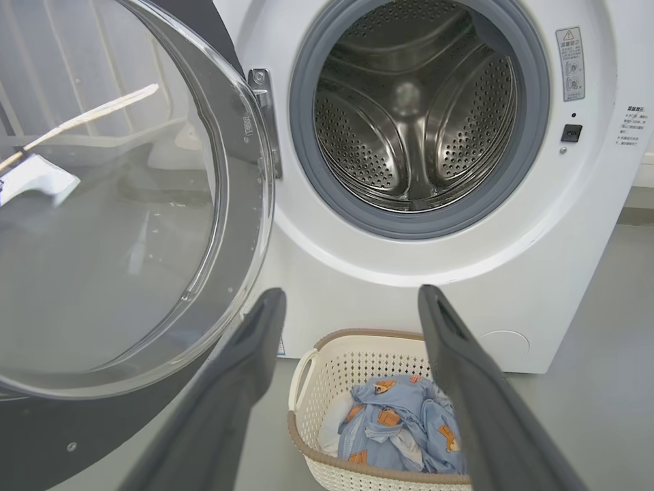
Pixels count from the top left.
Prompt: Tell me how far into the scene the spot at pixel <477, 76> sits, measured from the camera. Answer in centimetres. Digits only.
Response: 63.3

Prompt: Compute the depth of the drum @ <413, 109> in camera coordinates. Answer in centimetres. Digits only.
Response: 69.5

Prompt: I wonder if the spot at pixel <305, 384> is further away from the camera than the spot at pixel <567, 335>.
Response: No

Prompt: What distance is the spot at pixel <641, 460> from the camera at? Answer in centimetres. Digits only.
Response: 46.4

